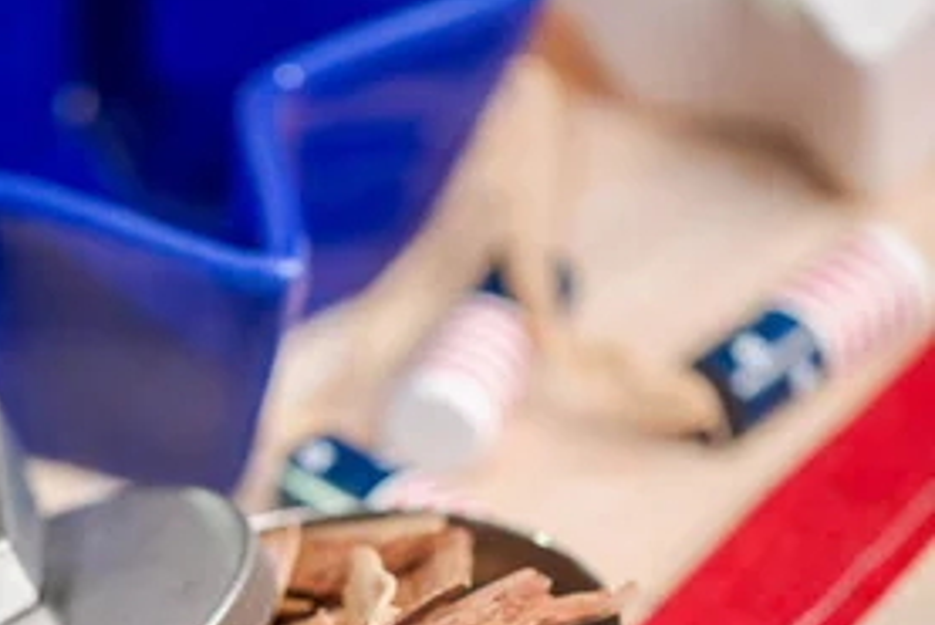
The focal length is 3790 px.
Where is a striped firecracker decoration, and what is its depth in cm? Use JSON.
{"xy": [460, 383], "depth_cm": 55.4}
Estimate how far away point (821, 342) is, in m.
0.563
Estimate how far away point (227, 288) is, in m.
0.522
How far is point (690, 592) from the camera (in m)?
0.530
